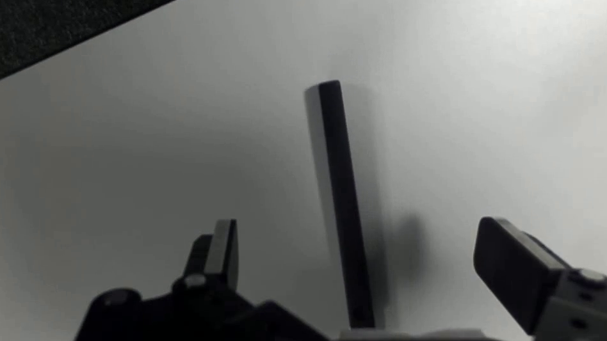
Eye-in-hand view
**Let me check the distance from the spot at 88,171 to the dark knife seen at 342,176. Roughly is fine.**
5 inches.

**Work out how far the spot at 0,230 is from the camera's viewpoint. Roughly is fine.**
9 inches.

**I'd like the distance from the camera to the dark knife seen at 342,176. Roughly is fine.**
8 inches.

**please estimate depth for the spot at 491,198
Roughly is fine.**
8 inches.

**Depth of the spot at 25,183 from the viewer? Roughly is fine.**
8 inches.

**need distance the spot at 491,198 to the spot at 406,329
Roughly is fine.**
3 inches.

